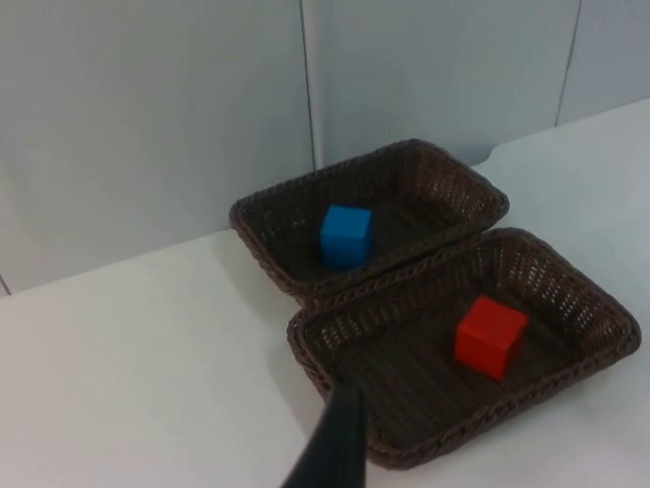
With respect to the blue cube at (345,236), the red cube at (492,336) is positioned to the right in the frame.
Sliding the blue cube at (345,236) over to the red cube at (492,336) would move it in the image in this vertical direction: down.
